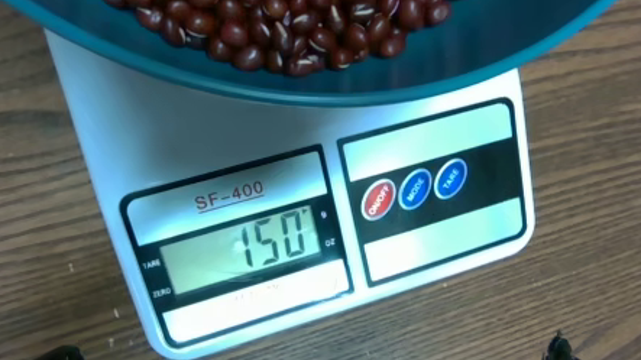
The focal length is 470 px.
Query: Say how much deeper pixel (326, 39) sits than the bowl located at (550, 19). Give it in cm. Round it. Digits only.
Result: 2
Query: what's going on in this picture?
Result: a blue container of shiny reddish-brown beans sits on a white digital scale, which is on a wood-grain surface.
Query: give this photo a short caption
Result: dark red beans being weighed on a digital kitchen scale.
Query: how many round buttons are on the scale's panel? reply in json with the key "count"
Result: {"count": 3}
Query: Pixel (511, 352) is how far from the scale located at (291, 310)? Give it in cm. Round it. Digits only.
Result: 11
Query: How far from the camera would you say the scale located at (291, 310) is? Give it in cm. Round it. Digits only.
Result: 17
